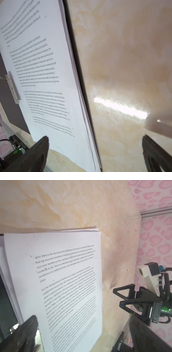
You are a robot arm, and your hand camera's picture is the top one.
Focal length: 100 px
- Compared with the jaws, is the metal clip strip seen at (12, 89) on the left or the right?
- Left, I think.
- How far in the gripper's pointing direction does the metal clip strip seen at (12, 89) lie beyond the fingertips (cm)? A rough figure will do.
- 16 cm from the fingertips.
